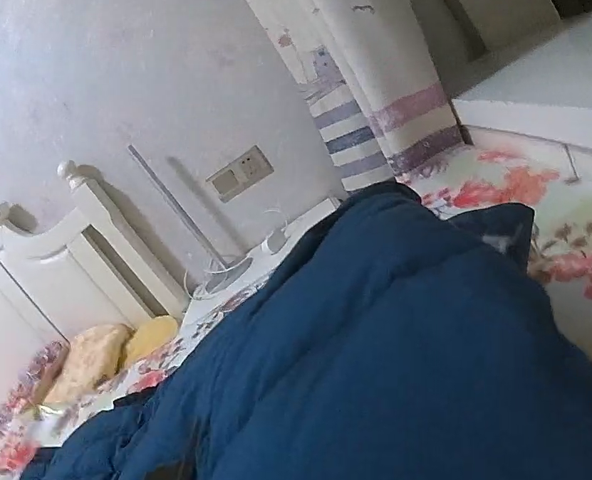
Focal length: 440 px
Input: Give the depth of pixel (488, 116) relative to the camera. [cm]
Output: around 46.6 cm
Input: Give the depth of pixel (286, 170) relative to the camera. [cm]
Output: around 128.5 cm
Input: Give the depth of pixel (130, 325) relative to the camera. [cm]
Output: around 134.6 cm
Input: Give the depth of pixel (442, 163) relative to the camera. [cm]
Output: around 54.7 cm
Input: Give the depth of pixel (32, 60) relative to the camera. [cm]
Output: around 111.8 cm
